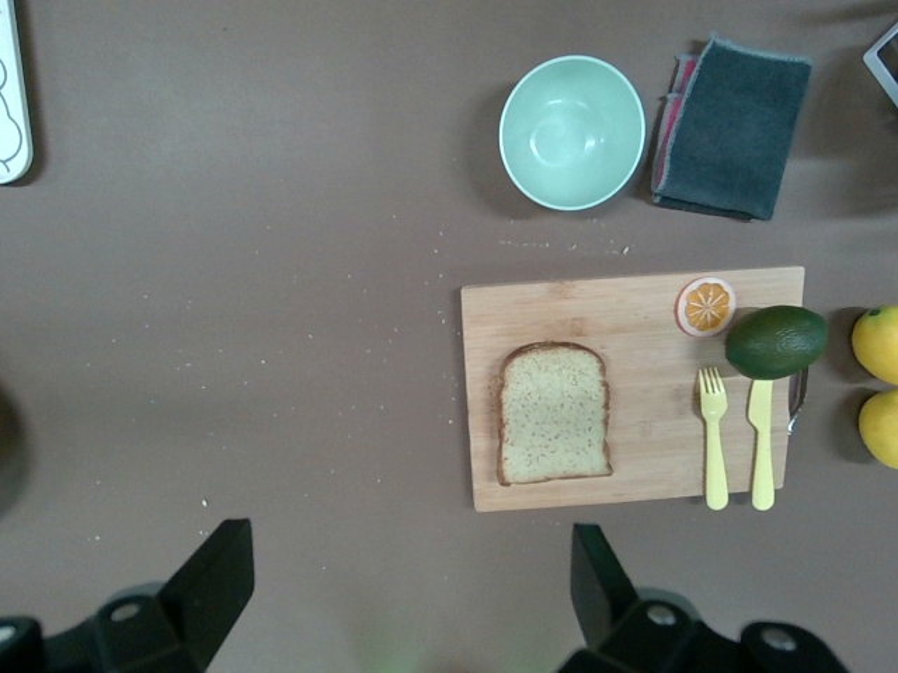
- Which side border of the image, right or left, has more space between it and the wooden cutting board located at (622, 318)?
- Left.
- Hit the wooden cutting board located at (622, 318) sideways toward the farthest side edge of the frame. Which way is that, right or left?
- Left.
